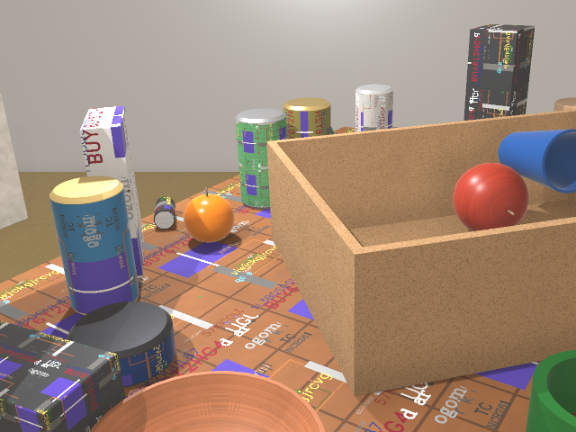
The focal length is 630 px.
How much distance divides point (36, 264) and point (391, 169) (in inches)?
85.10

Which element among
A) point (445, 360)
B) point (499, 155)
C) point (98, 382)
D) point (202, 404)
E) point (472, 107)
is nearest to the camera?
point (98, 382)

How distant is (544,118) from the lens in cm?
76.4

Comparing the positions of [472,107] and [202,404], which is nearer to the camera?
[202,404]

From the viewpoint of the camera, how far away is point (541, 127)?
768 millimetres

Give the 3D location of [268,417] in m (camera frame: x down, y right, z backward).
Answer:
(0.137, -0.013, -0.428)

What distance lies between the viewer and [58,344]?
0.430 metres

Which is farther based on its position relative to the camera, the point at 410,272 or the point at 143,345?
the point at 143,345

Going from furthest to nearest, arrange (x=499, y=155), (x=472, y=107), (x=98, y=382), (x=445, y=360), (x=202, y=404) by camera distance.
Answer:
1. (x=472, y=107)
2. (x=499, y=155)
3. (x=445, y=360)
4. (x=202, y=404)
5. (x=98, y=382)

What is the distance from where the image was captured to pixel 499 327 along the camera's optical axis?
487 mm

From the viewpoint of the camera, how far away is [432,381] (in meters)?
0.491

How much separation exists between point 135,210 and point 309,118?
28.6 cm

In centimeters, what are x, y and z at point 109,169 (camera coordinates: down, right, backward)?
(-4.6, -17.6, -61.9)

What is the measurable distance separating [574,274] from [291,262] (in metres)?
0.275

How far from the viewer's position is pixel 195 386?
0.443 metres

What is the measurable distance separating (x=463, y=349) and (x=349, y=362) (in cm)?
8.9

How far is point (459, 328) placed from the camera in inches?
18.80

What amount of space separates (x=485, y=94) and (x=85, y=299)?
63.6 centimetres

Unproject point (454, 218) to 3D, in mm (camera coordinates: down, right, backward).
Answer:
(3, 206, -776)

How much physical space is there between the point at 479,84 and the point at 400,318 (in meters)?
0.569

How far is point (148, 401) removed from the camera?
42.9 centimetres

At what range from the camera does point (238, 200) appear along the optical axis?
871 mm

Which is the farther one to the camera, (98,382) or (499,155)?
(499,155)
